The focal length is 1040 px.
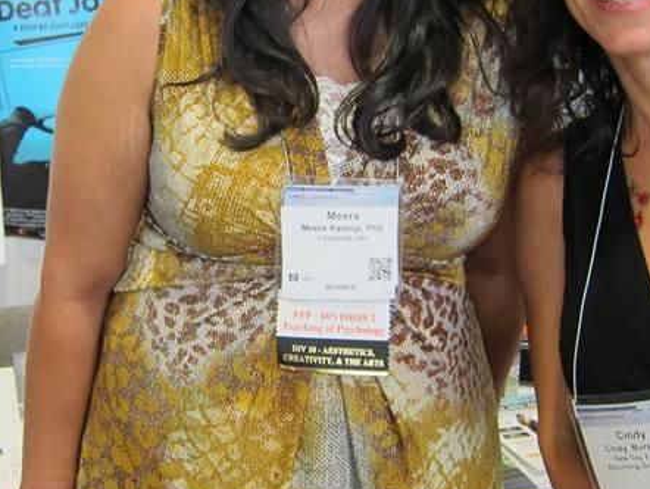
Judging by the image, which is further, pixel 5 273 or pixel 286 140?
pixel 5 273

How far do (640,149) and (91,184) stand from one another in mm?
604

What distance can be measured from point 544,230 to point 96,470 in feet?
1.94

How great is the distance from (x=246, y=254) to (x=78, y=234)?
0.21 m

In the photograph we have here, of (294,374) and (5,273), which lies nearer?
(294,374)

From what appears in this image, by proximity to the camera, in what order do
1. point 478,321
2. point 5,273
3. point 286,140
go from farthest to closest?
point 5,273
point 478,321
point 286,140

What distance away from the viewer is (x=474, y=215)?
119 centimetres

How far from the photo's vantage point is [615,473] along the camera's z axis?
3.83 feet

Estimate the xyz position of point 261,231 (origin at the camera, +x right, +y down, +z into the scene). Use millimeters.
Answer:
(-70, -14, 1124)

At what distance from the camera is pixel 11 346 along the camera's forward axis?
90.0 inches

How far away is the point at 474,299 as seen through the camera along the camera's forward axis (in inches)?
55.2

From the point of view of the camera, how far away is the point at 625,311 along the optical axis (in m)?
1.11

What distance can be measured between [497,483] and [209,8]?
0.66 m

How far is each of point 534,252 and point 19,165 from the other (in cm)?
131

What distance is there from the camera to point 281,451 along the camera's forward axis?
115 centimetres

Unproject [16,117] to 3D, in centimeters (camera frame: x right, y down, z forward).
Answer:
(-65, -27, 215)

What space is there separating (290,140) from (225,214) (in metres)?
0.11

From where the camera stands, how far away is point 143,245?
1.20 meters

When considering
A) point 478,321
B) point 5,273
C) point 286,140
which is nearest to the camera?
point 286,140

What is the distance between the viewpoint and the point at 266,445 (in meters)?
1.15

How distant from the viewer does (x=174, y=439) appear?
1167mm

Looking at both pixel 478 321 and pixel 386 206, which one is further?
pixel 478 321

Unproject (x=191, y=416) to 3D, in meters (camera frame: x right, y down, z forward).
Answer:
(-0.15, 0.19, 1.16)
